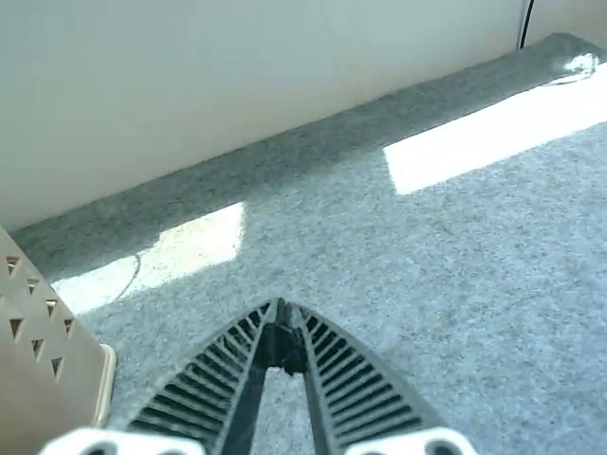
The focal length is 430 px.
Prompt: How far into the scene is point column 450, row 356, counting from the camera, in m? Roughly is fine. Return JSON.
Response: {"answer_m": 0.22}

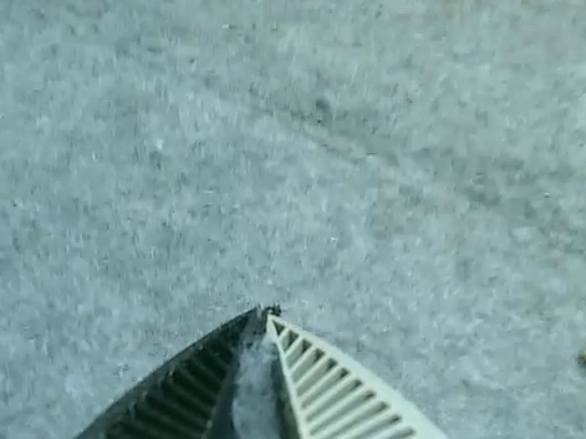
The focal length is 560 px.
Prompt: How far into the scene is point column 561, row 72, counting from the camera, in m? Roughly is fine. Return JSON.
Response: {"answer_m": 0.20}

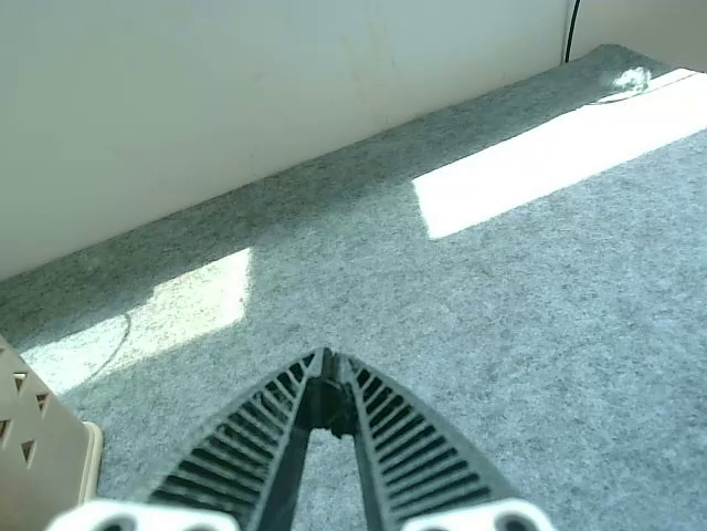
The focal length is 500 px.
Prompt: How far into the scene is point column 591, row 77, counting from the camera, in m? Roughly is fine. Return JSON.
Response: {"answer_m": 0.48}

